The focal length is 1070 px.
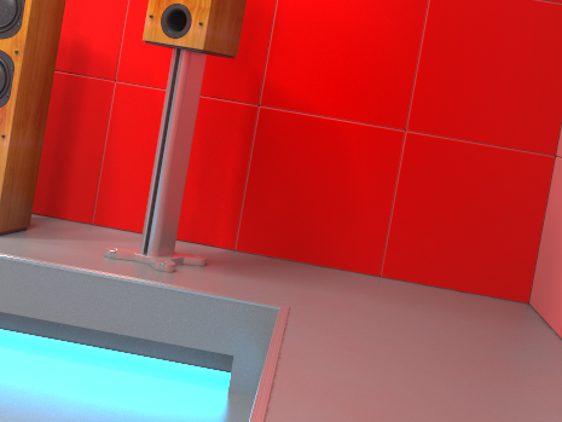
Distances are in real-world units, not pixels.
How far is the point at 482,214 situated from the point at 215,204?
0.90m

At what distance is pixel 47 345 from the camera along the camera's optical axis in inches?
120

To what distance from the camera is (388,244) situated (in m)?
3.63

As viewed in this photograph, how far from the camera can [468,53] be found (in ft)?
11.7

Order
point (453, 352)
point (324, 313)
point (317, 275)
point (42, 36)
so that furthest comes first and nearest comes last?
point (317, 275), point (42, 36), point (324, 313), point (453, 352)

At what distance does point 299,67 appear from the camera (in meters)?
3.58

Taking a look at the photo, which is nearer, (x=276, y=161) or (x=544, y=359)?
(x=544, y=359)

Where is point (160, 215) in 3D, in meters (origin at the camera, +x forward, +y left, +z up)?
(3.15, 0.36, -0.01)

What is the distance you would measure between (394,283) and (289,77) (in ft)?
2.52

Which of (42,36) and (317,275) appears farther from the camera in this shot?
(317,275)

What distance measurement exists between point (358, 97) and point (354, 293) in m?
0.70

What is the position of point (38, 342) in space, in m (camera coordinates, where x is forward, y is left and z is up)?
(3.05, 0.69, -0.37)

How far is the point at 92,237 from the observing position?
11.3 feet

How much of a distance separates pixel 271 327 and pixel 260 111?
3.19 ft

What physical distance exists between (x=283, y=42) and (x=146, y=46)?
465 mm

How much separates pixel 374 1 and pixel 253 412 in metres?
1.97

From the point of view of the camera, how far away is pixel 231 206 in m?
3.65

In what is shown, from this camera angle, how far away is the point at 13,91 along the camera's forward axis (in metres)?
3.10

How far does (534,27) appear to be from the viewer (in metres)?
3.53

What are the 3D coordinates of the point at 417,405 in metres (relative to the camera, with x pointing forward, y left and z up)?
(2.17, -0.27, -0.38)

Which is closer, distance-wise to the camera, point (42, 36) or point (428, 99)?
point (42, 36)

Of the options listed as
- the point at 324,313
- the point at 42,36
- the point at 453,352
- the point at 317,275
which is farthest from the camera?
the point at 317,275

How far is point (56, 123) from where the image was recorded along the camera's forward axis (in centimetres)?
365
